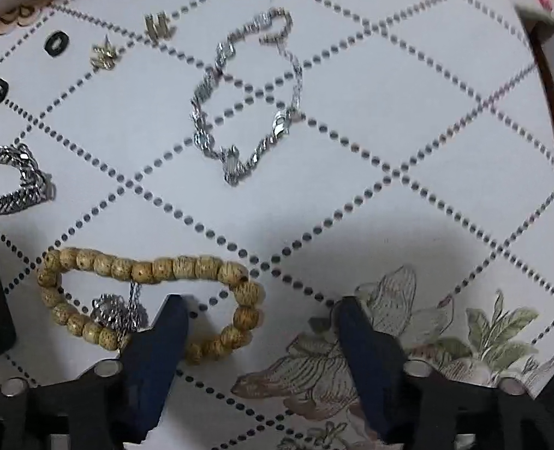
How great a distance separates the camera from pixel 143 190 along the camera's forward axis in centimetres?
12.1

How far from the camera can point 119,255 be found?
12.0 cm

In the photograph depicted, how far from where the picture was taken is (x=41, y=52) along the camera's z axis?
0.394 feet

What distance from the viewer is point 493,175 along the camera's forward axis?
0.12 metres

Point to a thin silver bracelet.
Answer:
[248,93]

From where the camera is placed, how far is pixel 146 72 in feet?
0.40

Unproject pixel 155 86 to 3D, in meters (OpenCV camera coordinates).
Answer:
(-0.049, -0.056, 0.122)

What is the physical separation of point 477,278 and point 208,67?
0.14 meters

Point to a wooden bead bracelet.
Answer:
(149, 268)

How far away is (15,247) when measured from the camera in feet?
0.39

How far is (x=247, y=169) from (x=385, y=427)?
0.313 feet

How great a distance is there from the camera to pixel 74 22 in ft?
0.40

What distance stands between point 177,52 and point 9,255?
0.12m

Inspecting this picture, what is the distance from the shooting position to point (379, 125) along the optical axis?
0.12 m

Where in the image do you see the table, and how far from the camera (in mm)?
(400, 108), 124 mm

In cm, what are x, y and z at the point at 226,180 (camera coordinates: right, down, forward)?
(-1.8, -1.6, 12.2)

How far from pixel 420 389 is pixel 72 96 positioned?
0.544ft
